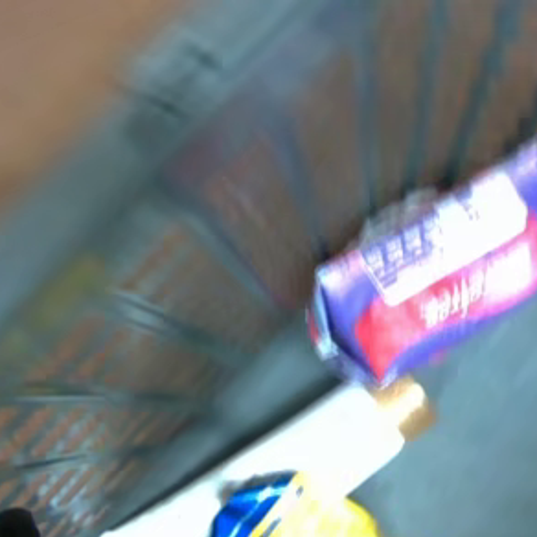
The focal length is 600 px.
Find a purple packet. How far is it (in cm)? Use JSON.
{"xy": [423, 284], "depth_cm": 25.7}
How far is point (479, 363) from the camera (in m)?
0.380
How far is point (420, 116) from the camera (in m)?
0.265
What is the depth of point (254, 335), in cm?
33.0
